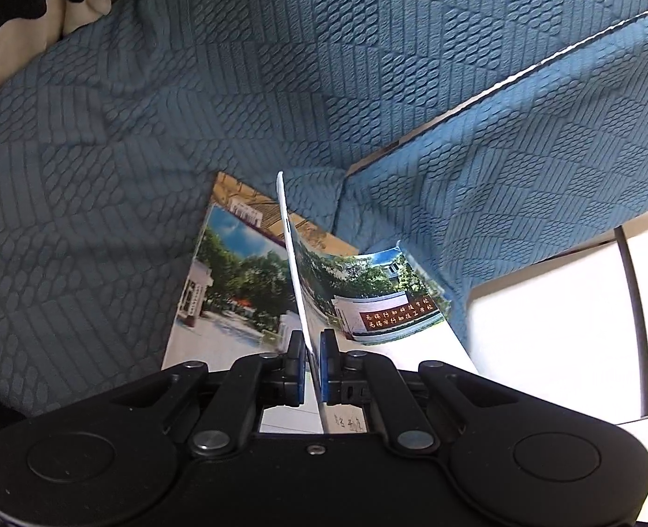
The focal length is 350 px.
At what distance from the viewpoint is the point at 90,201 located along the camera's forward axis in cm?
20.6

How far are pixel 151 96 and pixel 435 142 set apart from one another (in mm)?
303

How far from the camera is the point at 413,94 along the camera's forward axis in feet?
1.109

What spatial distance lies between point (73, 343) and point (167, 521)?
198mm

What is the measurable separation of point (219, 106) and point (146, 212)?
14.8cm

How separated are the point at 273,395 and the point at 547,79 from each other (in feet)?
1.257

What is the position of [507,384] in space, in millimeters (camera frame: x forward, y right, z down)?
(590, 362, 240)

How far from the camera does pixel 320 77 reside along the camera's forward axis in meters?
0.338

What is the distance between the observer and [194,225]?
266 millimetres

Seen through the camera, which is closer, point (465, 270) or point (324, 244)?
point (324, 244)

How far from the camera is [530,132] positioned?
0.334m

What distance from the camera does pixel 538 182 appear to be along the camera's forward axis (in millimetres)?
402

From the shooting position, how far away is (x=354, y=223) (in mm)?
434

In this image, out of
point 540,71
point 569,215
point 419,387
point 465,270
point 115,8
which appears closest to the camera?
point 419,387

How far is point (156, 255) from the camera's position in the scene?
238 millimetres

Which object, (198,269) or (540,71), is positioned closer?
(198,269)

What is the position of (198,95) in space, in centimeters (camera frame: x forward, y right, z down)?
(30.4, -12.4, -16.7)

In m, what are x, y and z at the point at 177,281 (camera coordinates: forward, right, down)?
(0.246, -0.110, 0.014)

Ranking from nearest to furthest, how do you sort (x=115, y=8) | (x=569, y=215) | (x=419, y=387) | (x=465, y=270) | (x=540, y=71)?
(x=419, y=387) → (x=115, y=8) → (x=540, y=71) → (x=569, y=215) → (x=465, y=270)

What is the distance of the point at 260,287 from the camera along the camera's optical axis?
0.255 m

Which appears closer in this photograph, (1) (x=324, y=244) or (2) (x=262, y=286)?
(2) (x=262, y=286)

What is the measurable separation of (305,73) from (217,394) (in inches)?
13.72

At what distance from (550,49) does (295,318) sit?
37.1 cm
